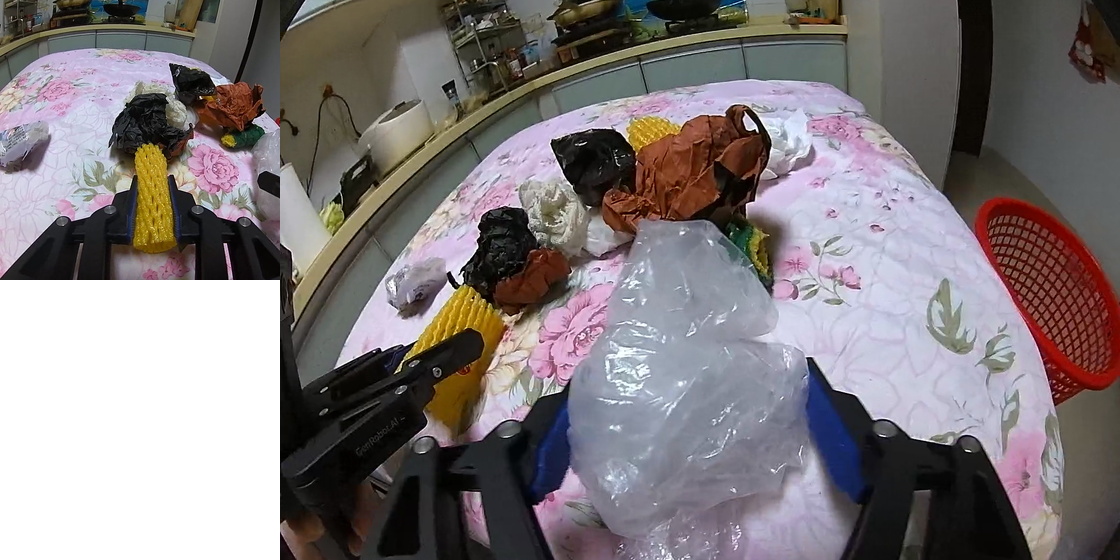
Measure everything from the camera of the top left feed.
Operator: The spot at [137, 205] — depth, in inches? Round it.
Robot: ~4 inches.
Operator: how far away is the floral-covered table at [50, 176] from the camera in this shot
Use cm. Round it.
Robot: ~13 centimetres.
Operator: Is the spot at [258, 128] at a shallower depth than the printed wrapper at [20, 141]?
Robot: No.
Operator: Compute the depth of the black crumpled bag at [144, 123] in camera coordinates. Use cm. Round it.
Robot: ~14 centimetres.
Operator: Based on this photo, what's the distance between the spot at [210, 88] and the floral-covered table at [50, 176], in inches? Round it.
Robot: ~8 inches.
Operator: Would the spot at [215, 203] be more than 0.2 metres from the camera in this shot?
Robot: No.
